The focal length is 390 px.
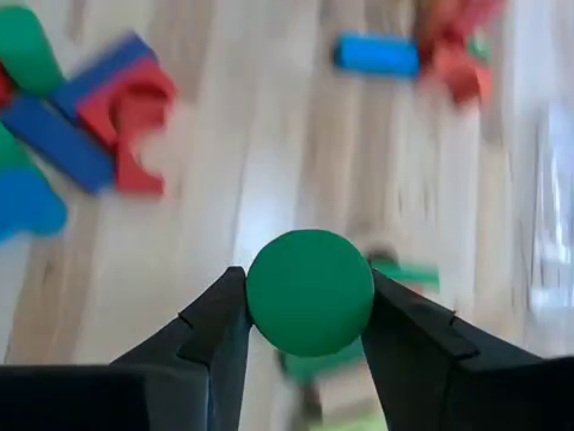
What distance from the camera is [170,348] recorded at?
6.2 centimetres

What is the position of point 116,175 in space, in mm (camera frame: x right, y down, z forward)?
(-109, -25, 243)

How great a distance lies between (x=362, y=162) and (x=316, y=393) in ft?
0.60

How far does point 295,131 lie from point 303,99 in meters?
0.03

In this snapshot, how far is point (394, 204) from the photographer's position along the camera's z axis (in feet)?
1.10

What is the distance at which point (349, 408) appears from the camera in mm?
270

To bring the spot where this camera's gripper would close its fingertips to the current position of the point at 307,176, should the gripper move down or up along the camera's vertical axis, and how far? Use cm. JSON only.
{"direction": "up", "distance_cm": 5.0}

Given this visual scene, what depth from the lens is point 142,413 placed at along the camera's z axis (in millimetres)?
36

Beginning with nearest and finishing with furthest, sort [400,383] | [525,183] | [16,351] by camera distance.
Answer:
1. [400,383]
2. [16,351]
3. [525,183]

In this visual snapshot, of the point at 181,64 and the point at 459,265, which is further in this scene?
the point at 459,265

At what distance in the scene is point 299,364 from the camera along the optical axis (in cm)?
27.3

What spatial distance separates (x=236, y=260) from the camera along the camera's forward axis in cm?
28.6

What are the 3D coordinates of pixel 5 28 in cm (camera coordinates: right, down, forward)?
(-15.2, -10.1, 20.2)

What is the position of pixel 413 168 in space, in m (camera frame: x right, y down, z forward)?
(0.110, -0.041, 0.349)

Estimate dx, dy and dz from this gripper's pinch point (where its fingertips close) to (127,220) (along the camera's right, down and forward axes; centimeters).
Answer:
(-11.6, -1.6, 15.5)

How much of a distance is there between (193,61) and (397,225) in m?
0.21

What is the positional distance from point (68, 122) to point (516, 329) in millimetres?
403

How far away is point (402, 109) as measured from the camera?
0.35m

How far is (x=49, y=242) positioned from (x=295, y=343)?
22.1cm

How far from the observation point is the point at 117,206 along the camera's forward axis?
26.4cm

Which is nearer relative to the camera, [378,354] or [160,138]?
[378,354]

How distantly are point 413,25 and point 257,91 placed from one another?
17.3 cm

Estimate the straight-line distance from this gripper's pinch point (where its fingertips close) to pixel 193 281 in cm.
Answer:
18.1

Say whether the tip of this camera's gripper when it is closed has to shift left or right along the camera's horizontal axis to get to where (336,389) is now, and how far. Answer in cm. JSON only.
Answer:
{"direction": "right", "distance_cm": 2.8}

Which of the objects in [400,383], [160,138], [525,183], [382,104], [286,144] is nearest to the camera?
[400,383]

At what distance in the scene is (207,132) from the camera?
0.29 m

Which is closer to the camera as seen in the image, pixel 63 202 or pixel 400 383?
pixel 400 383
